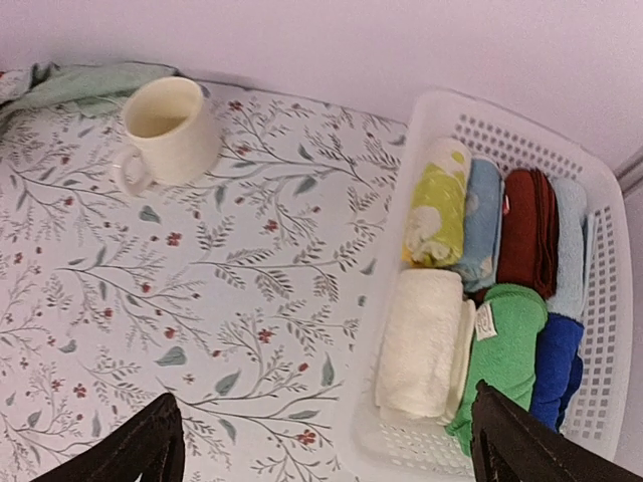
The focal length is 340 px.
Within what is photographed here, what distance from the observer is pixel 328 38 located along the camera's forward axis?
331 mm

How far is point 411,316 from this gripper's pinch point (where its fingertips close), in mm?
195

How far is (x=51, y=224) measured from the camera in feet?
1.11

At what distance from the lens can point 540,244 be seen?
0.941 ft

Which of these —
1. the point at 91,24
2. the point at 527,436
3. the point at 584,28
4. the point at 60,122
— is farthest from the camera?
the point at 60,122

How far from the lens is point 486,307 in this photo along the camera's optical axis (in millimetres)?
276

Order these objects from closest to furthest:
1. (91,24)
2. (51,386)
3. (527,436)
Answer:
(527,436)
(51,386)
(91,24)

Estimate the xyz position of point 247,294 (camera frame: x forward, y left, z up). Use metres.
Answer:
(0.329, 0.074, -0.055)

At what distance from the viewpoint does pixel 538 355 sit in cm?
25.8

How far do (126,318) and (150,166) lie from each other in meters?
0.16

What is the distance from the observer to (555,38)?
0.24 meters

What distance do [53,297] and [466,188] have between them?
1.541ft

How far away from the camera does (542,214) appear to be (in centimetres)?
29.7

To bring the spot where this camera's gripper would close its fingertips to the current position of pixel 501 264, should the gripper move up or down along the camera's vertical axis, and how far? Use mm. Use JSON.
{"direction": "up", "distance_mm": 28}

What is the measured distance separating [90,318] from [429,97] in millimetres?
422

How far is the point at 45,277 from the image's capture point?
31.5 cm

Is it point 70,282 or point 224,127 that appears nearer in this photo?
point 70,282

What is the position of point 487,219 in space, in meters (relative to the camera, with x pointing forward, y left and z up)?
(0.305, -0.159, 0.019)

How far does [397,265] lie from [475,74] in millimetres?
235

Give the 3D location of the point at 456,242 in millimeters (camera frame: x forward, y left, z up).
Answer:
(270, -111, -3)

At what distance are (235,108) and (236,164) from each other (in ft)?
0.29

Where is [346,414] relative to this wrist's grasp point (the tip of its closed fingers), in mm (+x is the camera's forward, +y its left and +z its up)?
(107, -13, -60)

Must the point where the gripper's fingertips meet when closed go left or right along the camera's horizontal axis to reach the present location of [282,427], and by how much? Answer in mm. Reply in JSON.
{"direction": "left", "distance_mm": 39}

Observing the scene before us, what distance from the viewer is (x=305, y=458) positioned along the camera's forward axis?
27.3 centimetres

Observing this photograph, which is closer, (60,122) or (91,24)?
(91,24)

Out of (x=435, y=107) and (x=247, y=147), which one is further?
(x=247, y=147)

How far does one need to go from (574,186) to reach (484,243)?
0.15 meters
